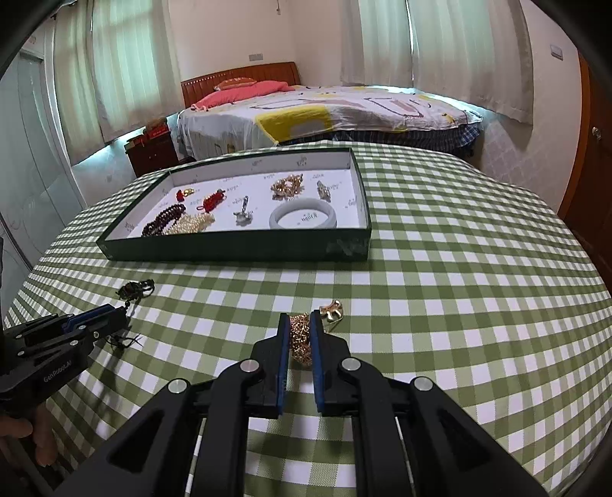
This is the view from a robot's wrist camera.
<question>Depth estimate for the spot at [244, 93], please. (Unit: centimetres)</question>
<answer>164.4</answer>
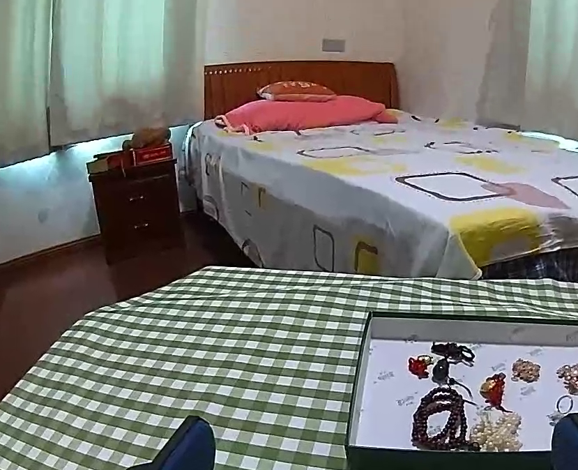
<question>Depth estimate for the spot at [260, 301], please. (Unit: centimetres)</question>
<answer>59.2</answer>
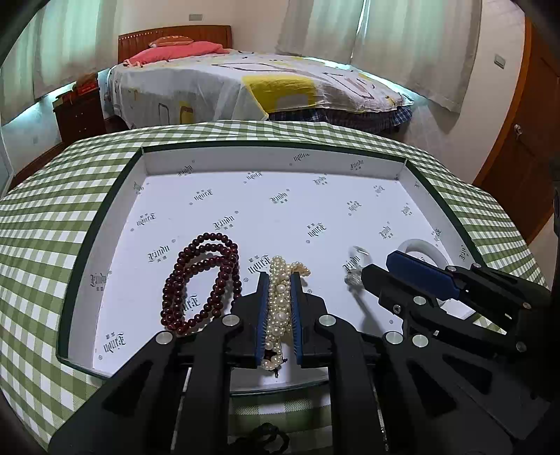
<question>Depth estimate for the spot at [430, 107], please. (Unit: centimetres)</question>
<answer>107.8</answer>
